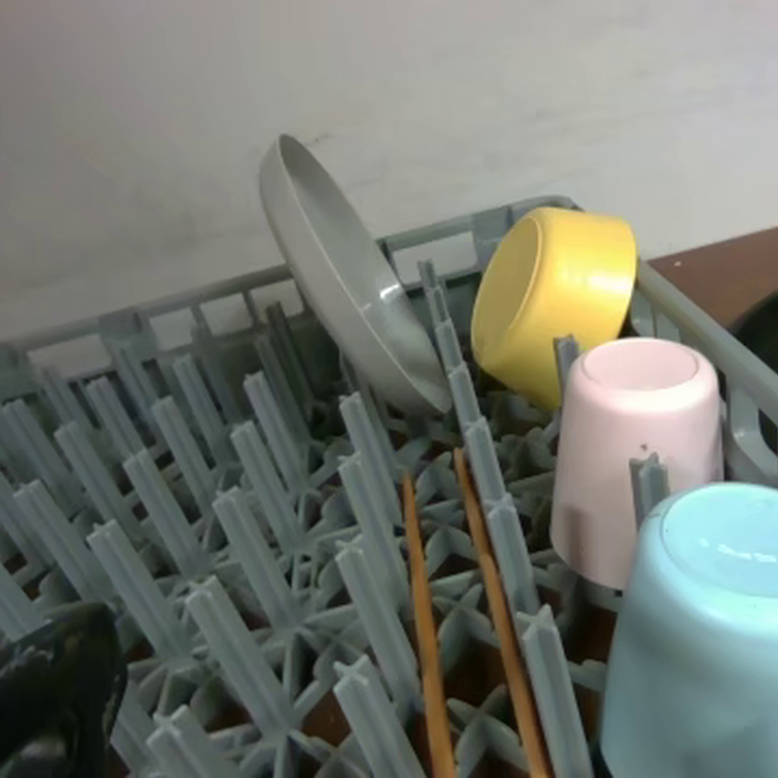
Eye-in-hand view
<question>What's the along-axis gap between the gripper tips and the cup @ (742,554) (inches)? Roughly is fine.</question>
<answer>3 in forward.</answer>
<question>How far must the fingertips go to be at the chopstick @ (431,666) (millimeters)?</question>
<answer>Looks like 195 mm.</answer>
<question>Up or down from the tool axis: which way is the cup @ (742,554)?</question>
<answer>To aim directly at the cup @ (742,554), the end effector must shift, in its own frame, down.</answer>
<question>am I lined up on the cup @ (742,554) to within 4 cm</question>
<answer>Nope.</answer>
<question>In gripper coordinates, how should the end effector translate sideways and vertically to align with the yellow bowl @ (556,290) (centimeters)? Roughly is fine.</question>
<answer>Go 4 cm to the right and 4 cm down.</answer>
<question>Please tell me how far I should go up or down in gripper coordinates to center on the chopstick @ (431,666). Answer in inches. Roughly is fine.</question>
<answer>The gripper's vertical error to the chopstick @ (431,666), expressed in its own frame, is 6 in down.</answer>
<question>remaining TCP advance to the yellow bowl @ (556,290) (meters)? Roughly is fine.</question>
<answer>Roughly 0.27 m ahead of the tips.</answer>
